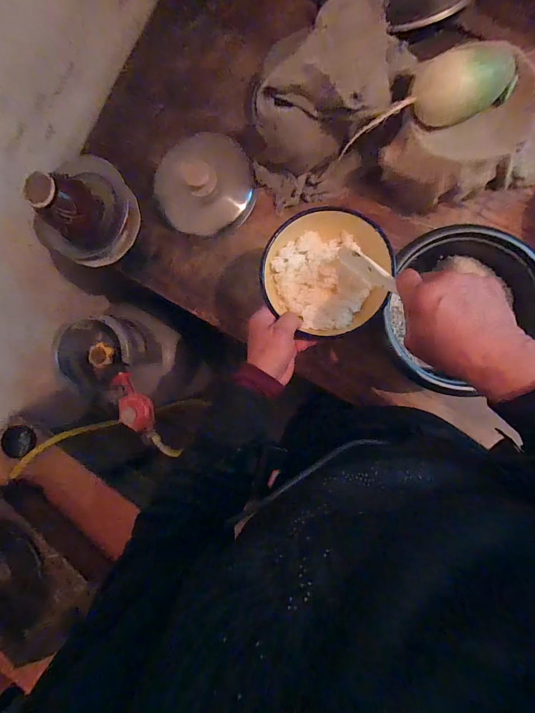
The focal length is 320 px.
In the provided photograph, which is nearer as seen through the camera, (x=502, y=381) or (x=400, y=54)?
(x=502, y=381)

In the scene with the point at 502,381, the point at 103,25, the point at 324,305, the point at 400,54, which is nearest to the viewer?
the point at 502,381

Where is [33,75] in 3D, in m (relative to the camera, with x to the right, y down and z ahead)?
(-0.432, -0.517, 0.588)

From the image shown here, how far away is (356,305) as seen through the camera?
449 mm

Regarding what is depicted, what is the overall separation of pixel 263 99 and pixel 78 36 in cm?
43.1

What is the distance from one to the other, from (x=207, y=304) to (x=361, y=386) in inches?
12.94

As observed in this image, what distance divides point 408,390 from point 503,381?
293mm

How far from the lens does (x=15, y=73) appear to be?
57.2 centimetres

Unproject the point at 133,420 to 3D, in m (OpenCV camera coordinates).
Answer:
(-0.315, 0.150, 0.749)

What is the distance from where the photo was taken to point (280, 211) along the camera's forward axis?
0.606 metres

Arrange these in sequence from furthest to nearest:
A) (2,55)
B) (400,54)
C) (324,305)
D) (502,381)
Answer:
(2,55) → (400,54) → (324,305) → (502,381)

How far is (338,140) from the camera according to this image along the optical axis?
505 millimetres

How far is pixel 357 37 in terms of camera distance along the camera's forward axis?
48.0 cm

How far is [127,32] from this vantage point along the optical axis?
2.103ft

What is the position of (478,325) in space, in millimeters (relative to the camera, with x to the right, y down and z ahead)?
(182, -27, 275)

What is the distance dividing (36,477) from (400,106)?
1149 mm

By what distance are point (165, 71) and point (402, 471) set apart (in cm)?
80.2

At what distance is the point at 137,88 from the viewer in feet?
2.097

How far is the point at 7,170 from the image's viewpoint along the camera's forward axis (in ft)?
2.085

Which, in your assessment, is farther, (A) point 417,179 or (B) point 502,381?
(A) point 417,179

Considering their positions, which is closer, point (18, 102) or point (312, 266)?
point (312, 266)

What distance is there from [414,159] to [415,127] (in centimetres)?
4.1

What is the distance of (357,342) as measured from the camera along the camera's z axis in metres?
0.567
